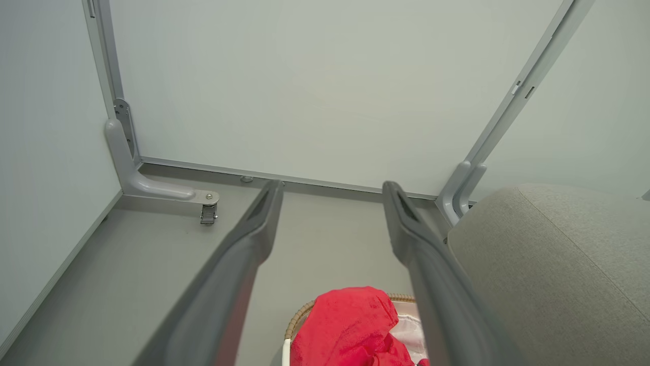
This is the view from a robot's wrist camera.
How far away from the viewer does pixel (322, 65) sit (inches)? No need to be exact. 23
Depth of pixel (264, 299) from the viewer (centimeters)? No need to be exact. 52
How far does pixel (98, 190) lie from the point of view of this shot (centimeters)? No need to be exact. 47
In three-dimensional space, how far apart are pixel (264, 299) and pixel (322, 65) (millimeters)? 539
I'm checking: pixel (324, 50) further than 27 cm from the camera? yes
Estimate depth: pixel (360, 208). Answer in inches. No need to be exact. 32
